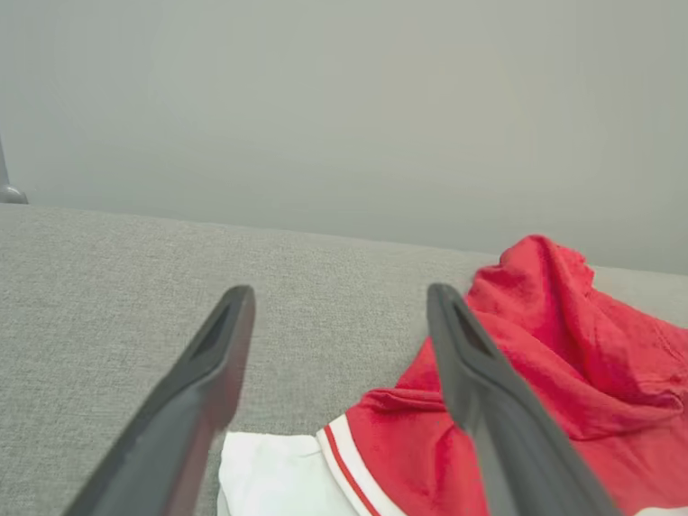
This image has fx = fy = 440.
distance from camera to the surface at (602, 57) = 58.5 cm.
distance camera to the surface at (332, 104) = 59.1 cm.
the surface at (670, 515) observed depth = 21.8 cm.
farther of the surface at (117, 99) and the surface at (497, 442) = The surface at (117, 99).
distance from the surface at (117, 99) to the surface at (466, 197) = 51.0 cm.
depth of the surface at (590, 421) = 25.8 cm.
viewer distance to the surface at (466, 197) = 67.7 cm.
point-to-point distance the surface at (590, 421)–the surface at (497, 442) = 23.3 cm.
